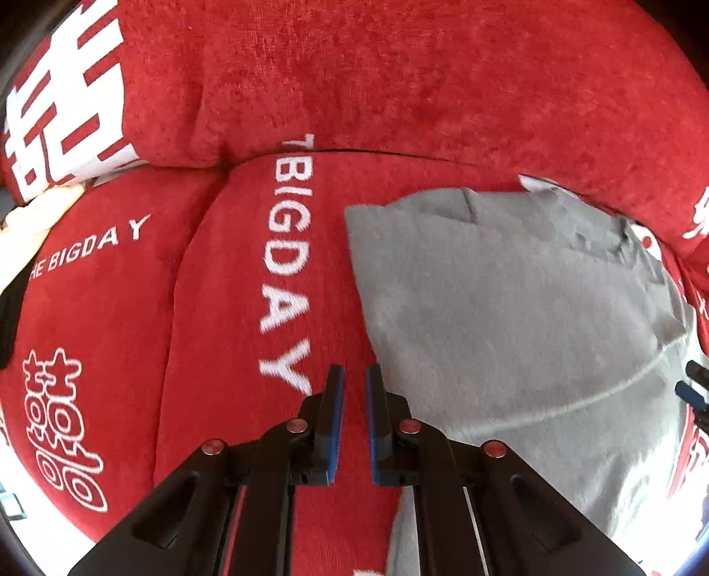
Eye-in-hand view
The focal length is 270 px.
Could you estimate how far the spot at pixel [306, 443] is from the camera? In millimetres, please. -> 77 mm.
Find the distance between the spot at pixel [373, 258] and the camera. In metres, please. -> 0.172 m.
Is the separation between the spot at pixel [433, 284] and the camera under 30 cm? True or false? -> True.
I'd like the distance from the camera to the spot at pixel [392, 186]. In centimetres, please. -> 21.8 cm.
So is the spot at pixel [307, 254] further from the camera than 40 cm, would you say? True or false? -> False.
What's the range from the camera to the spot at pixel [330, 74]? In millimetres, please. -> 138 mm.
